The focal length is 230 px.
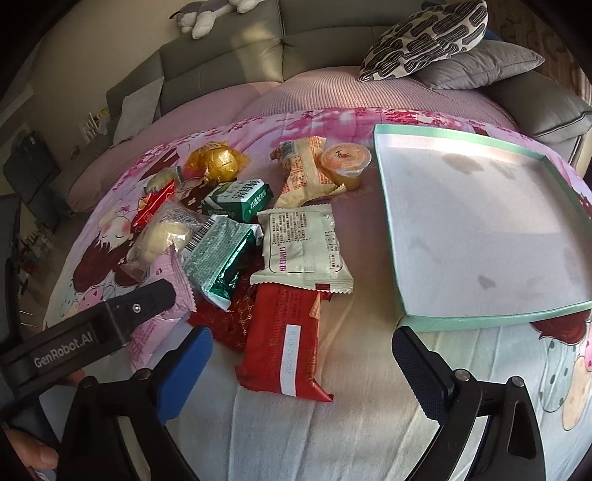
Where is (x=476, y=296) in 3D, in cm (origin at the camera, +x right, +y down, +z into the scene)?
(12.7, 2.5, 12.6)

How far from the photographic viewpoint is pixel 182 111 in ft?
2.392

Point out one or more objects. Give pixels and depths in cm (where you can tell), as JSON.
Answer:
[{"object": "patterned pillow", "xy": [426, 41]}, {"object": "grey cushion", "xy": [481, 67]}, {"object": "gold-wrapped cake", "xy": [215, 161], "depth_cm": 23.6}, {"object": "red packet", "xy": [285, 340], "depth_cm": 12.1}, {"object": "shallow mint-green tray", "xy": [459, 317]}, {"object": "green foil packet", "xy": [218, 259], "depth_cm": 15.2}]

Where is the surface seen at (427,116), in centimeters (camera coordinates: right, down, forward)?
(21.1, -23.9, 27.5)

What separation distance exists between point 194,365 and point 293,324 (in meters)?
0.061

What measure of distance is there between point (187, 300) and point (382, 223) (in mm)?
161

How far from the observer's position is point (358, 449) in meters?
0.094

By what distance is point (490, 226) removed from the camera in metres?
0.151

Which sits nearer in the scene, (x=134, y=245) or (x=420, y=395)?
(x=420, y=395)

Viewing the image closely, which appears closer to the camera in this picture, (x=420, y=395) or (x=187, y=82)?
(x=420, y=395)

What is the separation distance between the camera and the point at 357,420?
105 mm

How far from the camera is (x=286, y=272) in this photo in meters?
0.140

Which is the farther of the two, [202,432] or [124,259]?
[124,259]

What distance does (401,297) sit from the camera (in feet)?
0.364

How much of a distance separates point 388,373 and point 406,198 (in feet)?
0.492

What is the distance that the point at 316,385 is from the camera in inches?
4.40

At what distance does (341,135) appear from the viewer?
0.278 metres

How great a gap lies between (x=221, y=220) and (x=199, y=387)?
0.129 meters
